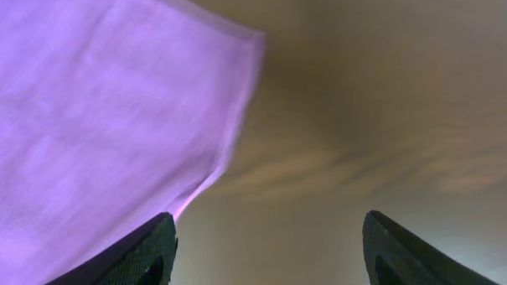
Prompt: How far should the hand move laterally to line up with the purple terry cloth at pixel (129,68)?
1: right: 0.117 meters 2: left: 0.117 meters
Response: 2

Prompt: Looking at this wrist-camera photo, should the end effector go up or down to be pointed right at the purple terry cloth?
1: up 2: down
Response: 1

